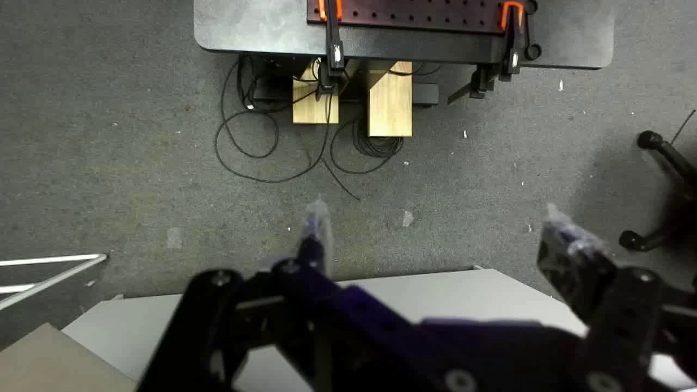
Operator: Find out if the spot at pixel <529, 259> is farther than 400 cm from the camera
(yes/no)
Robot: No.
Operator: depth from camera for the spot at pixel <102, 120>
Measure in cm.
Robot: 134.5 cm.
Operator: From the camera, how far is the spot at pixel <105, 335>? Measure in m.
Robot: 1.022 m.
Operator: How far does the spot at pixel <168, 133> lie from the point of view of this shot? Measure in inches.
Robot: 54.3 in.
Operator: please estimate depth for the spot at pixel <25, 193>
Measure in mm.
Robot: 1309 mm.
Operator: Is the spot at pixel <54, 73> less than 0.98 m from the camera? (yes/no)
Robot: No.
